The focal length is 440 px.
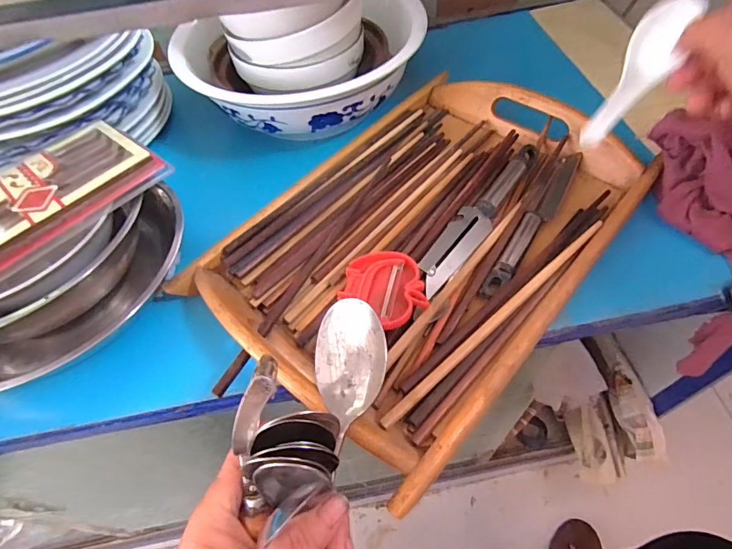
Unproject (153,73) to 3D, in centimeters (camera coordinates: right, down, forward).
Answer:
(-24.4, -23.1, 50.4)

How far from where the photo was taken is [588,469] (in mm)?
717

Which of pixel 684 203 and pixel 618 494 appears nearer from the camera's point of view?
pixel 684 203

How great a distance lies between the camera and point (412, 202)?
1.266 feet

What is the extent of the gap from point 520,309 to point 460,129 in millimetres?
224

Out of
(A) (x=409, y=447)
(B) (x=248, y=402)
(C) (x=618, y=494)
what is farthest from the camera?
(C) (x=618, y=494)

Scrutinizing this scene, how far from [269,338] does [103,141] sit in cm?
23.4

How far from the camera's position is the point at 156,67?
508 mm

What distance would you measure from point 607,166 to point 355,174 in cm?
23.1

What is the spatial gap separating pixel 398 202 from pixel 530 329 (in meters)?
0.16

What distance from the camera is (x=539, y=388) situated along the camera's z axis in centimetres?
69.7

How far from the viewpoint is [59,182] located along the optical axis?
1.137 ft

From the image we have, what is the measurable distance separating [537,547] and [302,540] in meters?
0.76

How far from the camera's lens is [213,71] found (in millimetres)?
468

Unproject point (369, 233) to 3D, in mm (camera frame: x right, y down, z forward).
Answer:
(3, -35, 370)

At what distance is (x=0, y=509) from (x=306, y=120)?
53.3 cm

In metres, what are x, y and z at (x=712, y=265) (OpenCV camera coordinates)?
(0.276, -0.007, 0.348)

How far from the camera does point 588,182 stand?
1.318ft

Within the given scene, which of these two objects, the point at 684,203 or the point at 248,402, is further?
the point at 684,203

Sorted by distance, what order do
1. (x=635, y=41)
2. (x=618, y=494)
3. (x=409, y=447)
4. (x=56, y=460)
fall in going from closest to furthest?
(x=409, y=447) → (x=635, y=41) → (x=56, y=460) → (x=618, y=494)

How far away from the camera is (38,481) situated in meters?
0.56

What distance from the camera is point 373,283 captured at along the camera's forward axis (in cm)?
32.4

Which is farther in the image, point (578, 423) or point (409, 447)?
point (578, 423)
